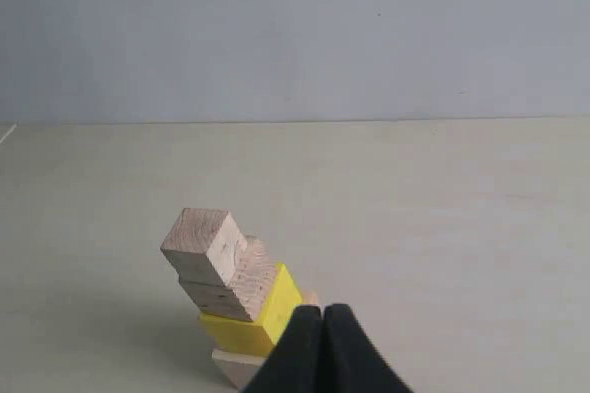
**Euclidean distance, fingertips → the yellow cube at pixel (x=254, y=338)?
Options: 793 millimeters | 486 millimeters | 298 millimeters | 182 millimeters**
298 millimeters

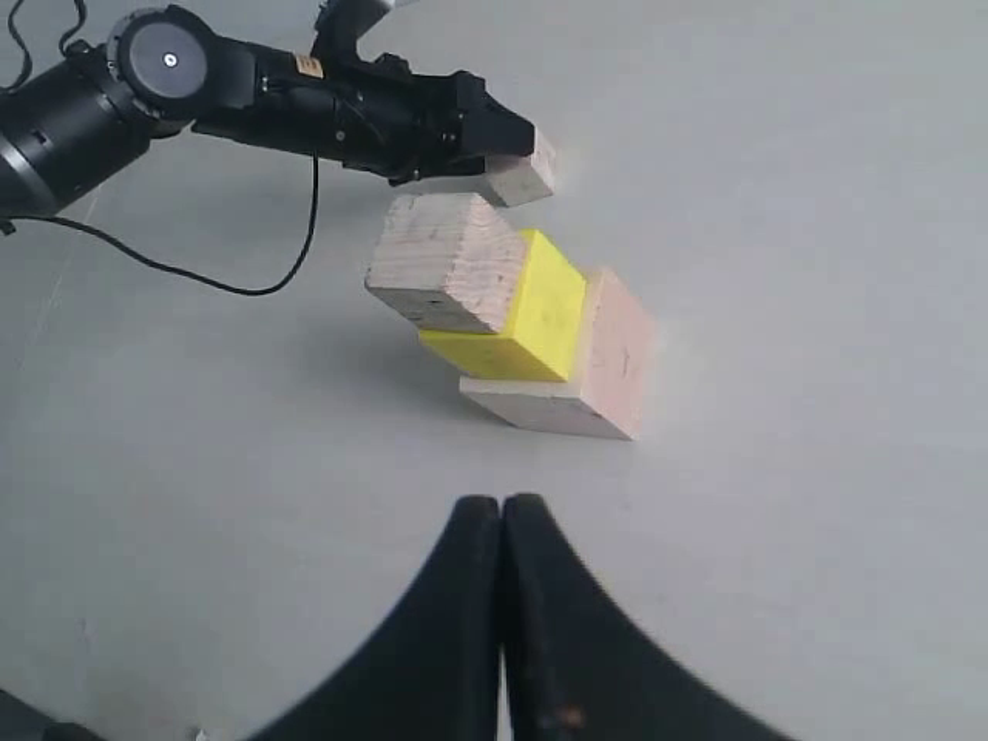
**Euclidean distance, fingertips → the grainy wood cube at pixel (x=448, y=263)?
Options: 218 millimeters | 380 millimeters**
218 millimeters

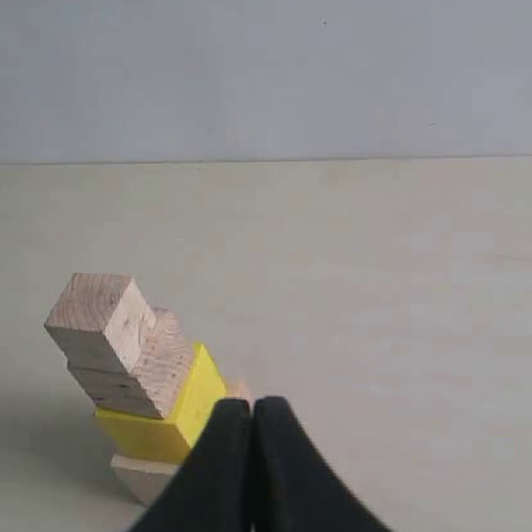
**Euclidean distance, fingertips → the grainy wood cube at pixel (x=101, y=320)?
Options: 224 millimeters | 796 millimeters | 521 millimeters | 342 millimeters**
224 millimeters

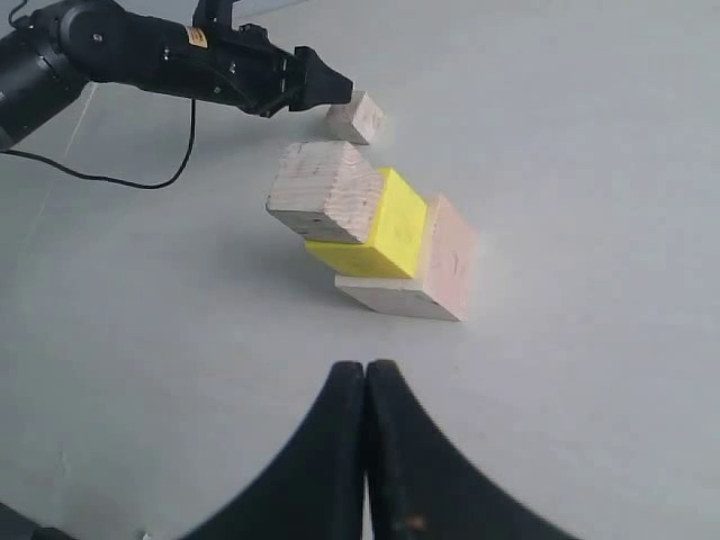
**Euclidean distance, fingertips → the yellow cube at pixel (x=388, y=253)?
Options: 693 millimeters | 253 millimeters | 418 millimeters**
253 millimeters

